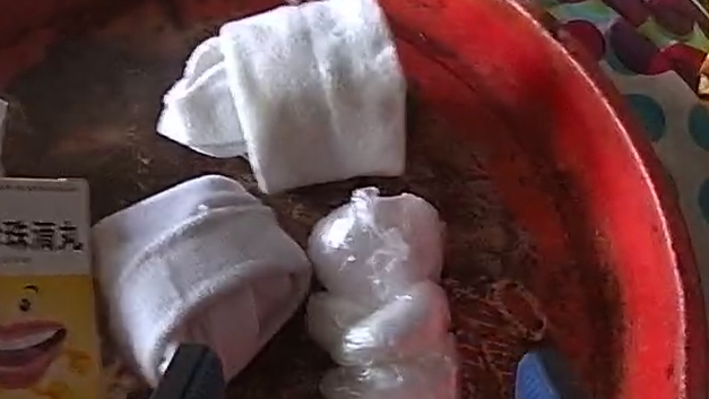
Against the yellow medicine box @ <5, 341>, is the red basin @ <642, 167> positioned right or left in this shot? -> Right.
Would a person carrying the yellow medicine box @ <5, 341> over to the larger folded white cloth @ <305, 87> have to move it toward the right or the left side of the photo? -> Right.
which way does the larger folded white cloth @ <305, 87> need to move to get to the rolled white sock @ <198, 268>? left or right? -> Left.
